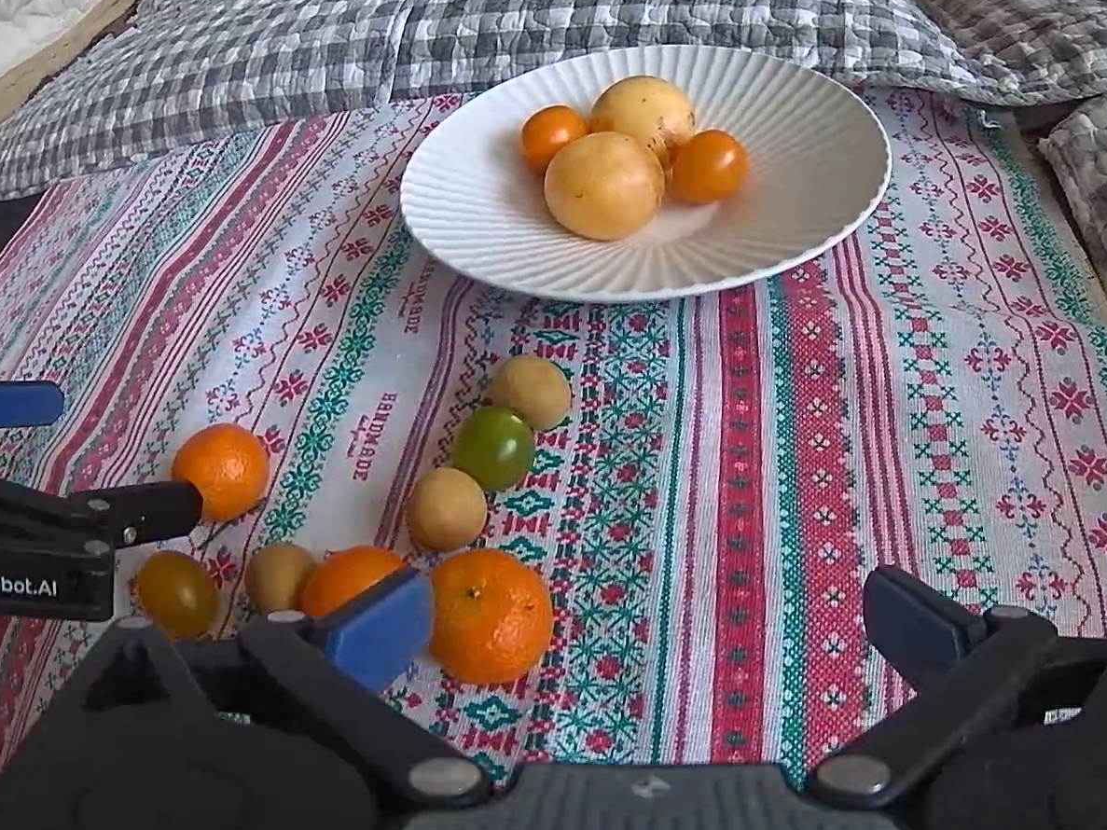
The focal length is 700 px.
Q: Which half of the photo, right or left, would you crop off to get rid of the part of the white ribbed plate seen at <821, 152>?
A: right
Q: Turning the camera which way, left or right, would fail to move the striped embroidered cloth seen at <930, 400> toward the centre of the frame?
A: left
